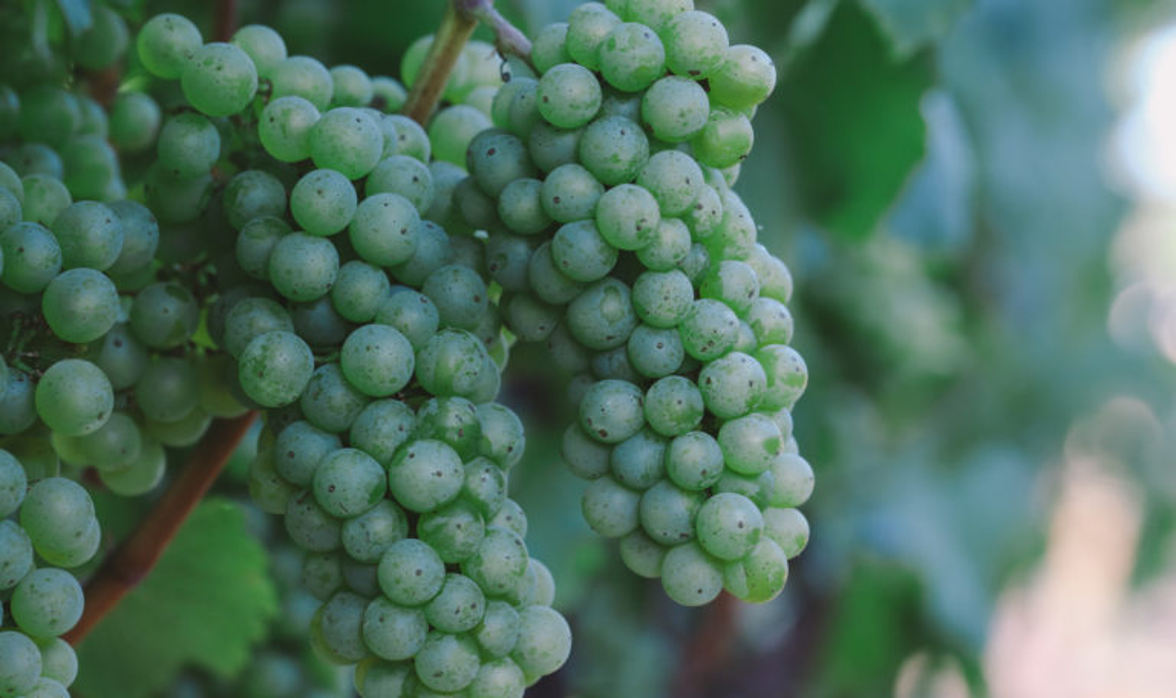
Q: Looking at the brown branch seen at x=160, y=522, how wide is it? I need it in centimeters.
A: 0.7
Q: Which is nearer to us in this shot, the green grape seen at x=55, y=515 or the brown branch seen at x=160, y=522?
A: green grape
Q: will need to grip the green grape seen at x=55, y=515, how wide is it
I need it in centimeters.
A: 1.4
